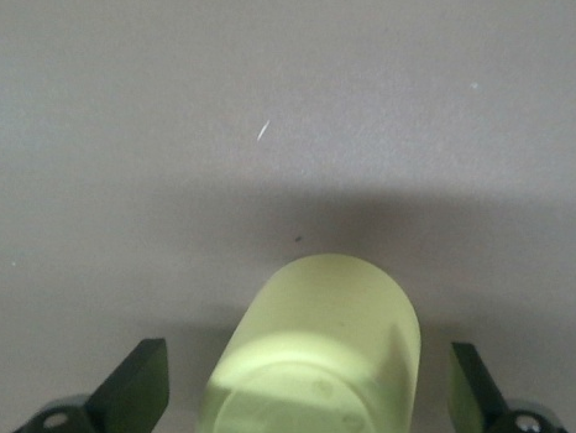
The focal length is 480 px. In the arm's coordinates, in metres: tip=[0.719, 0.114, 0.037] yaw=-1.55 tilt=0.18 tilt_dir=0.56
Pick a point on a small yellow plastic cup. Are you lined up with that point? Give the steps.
Small yellow plastic cup: pixel (312, 376)
Spot straight below the gripper: (312, 354)
Error right in the picture ≈ 0.007 m
Error up in the picture ≈ 0.008 m (measured in the arm's xy plane; from this camera angle, the point appears below the landing spot)
Picture right, in the arm's axes = (cos(yaw), sin(yaw)) = (cos(-1.55), sin(-1.55)) = (0.021, -1.000)
Picture up, in the arm's axes = (-sin(yaw), cos(yaw)) = (1.000, 0.021)
Move = error right * picture right + error up * picture up = 0.007 * (0.021, -1.000) + 0.008 * (1.000, 0.021) = (0.008, -0.007) m
Goal = tip + move = (0.719, 0.114) + (0.008, -0.007) = (0.727, 0.107) m
Distance to move = sqrt(0.008^2 + (-0.007)^2) = 0.011 m
Lined up (within 0.02 m)? 0.011 < 0.02, so yes
